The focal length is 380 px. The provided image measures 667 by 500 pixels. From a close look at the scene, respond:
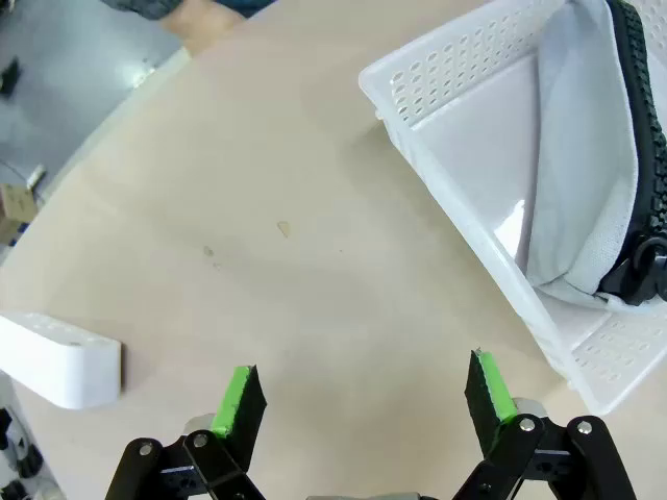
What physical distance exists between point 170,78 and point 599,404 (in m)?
0.40

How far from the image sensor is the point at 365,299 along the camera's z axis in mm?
245

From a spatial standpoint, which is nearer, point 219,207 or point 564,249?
point 564,249

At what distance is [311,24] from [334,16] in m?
0.02

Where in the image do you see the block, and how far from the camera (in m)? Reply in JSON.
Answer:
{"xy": [57, 359], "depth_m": 0.208}

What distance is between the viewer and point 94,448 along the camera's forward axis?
27.4 cm

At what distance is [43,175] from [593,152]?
1.90 metres

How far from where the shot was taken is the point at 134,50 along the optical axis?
4.095ft

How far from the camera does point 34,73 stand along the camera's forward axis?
1340 mm

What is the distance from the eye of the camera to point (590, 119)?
0.540 feet

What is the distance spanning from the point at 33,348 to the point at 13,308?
7.08 inches

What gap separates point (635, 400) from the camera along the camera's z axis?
19.7 centimetres

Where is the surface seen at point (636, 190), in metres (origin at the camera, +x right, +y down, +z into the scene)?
(0.137, -0.030, 0.130)

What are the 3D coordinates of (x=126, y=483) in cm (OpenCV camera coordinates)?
(-5.4, 5.9, 7.5)

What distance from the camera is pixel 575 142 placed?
178 millimetres

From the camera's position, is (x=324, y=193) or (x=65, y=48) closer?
(x=324, y=193)

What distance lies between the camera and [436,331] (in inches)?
9.21

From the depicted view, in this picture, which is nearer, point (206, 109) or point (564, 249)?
point (564, 249)
